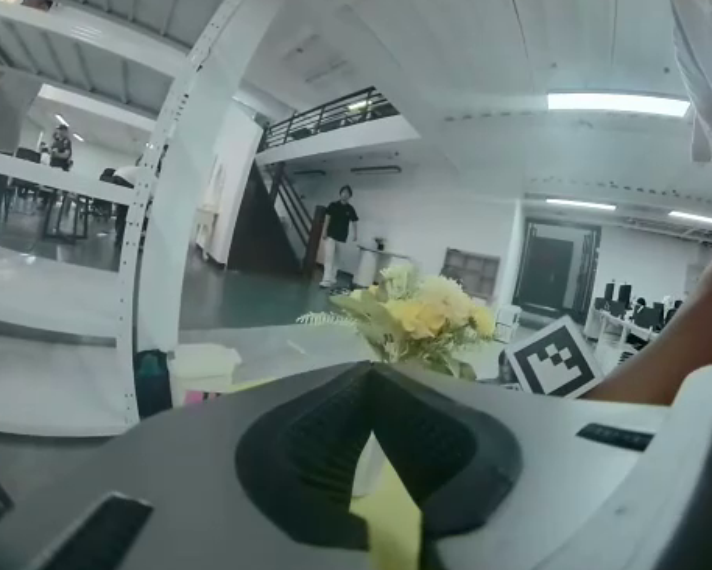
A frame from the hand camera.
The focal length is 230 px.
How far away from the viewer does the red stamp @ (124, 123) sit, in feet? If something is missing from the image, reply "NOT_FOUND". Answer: NOT_FOUND
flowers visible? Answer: yes
